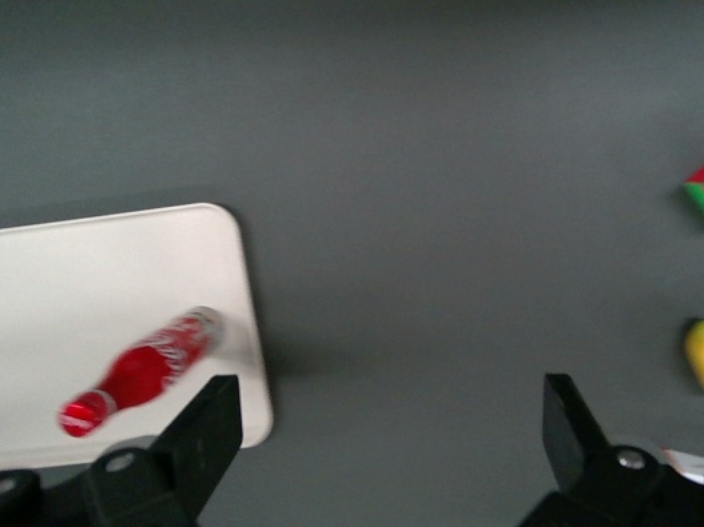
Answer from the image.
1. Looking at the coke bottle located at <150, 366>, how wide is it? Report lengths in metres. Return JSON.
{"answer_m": 0.046}
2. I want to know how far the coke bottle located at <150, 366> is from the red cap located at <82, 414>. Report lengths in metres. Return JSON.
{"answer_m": 0.066}
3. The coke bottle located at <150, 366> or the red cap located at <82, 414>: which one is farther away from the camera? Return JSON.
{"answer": "coke bottle"}
